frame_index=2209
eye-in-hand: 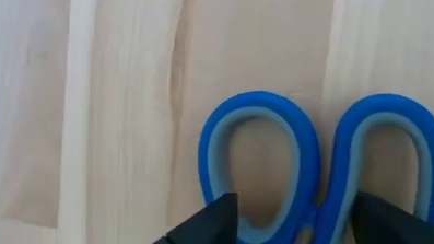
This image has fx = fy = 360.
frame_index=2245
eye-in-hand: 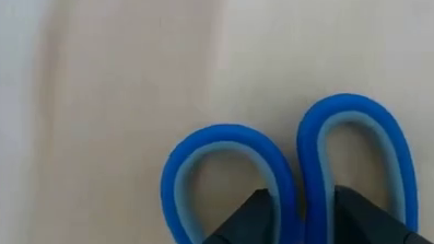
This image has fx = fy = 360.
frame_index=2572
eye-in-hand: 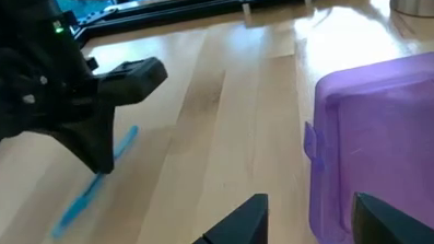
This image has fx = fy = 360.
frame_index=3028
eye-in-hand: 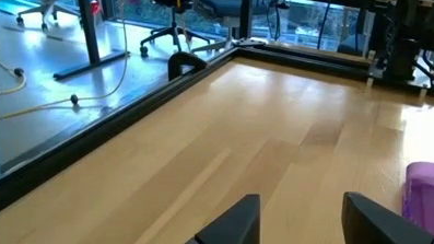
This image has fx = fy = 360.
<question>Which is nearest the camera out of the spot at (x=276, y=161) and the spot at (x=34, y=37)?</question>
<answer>The spot at (x=276, y=161)</answer>
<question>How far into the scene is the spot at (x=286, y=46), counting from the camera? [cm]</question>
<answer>87.9 cm</answer>
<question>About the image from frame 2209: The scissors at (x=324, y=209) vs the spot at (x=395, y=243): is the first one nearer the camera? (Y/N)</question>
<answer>N</answer>
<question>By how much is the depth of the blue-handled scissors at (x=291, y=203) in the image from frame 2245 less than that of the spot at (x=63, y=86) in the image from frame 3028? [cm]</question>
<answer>272.9 cm</answer>
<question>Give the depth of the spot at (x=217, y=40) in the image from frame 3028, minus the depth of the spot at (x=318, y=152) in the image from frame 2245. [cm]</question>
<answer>338.0 cm</answer>
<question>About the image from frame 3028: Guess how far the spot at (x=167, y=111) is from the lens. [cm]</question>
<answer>58.4 cm</answer>
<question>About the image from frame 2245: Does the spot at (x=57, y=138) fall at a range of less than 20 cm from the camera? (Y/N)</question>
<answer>Y</answer>
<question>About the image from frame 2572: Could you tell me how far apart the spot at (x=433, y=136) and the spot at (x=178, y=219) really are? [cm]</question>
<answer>23.1 cm</answer>
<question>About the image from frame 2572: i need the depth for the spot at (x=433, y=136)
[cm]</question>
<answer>28.5 cm</answer>
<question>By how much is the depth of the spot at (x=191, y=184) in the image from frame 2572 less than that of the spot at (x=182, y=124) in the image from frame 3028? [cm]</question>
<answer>21.9 cm</answer>
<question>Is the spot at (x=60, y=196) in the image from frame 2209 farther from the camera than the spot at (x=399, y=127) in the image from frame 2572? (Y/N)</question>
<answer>N</answer>
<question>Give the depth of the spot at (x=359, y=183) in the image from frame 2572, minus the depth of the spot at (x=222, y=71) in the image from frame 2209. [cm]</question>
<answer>15.7 cm</answer>
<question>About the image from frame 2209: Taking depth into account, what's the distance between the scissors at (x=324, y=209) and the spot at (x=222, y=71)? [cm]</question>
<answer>5.2 cm</answer>
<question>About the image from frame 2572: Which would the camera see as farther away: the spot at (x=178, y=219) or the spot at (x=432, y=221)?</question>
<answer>The spot at (x=178, y=219)</answer>
